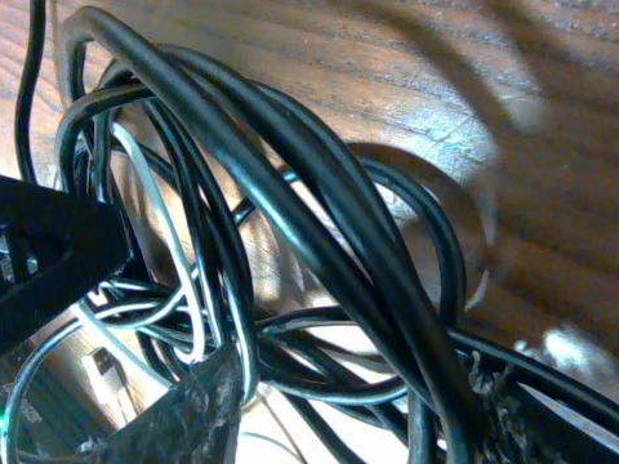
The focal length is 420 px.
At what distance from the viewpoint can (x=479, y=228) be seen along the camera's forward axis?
3.04 inches

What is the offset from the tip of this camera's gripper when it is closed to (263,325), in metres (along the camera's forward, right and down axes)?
(0.021, -0.019, -0.009)

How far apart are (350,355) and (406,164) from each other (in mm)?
53

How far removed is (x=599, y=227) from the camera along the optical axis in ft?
0.211

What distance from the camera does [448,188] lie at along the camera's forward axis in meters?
0.079

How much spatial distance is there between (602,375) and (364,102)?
0.068 metres

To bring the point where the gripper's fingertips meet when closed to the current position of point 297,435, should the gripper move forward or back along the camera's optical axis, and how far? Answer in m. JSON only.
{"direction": "forward", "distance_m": 0.039}

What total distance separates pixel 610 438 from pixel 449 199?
5.1cm

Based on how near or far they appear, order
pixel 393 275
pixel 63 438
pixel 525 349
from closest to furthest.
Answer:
pixel 393 275, pixel 525 349, pixel 63 438

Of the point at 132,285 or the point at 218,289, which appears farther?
the point at 132,285

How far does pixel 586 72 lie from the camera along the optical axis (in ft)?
0.194

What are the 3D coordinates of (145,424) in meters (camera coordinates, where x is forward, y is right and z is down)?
(0.066, -0.025, 0.030)

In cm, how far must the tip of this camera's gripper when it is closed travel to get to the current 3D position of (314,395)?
1.3

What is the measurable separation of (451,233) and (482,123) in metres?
0.021

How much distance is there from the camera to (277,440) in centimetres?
14.3

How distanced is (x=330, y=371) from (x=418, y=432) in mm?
37

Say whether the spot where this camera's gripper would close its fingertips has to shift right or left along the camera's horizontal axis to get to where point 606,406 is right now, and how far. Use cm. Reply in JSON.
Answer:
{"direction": "right", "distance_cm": 4.5}

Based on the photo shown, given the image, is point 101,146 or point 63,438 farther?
point 63,438

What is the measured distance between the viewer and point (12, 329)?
8.7 centimetres

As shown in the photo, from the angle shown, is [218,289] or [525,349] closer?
[525,349]

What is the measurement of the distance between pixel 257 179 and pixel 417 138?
0.123 feet

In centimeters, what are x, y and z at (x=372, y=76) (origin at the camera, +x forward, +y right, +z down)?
(8.2, 1.3, -3.1)

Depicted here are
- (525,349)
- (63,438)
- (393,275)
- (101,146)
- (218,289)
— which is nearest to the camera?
(393,275)

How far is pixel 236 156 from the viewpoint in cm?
5.8

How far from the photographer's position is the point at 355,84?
3.33 inches

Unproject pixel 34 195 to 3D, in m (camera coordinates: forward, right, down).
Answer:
(0.094, -0.059, -0.008)

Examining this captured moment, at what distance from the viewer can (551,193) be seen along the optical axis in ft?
0.221
